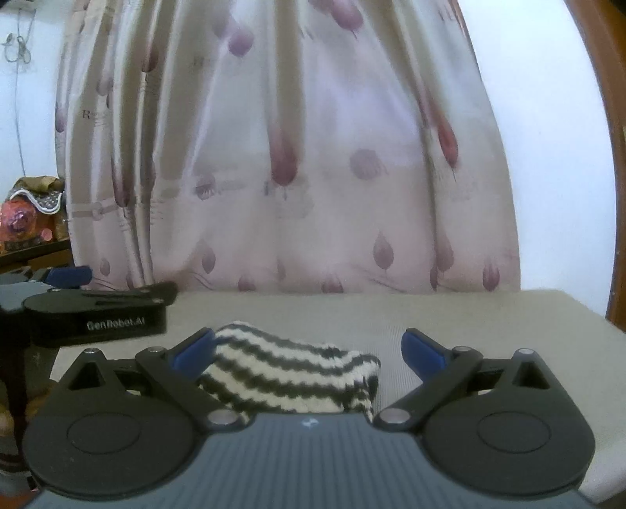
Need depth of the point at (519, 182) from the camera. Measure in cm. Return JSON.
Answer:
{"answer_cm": 60.4}
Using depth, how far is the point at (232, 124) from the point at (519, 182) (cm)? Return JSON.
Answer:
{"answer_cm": 82.3}
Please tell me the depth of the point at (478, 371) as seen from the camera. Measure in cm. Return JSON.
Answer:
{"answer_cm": 7.3}
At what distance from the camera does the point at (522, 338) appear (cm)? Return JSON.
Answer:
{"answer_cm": 41.2}
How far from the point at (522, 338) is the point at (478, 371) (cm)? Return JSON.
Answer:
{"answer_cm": 48.9}
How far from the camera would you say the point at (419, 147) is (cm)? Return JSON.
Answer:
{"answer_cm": 65.1}
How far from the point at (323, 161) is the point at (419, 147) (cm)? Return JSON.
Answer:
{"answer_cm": 24.8}
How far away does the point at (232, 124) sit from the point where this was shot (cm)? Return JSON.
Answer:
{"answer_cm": 76.6}
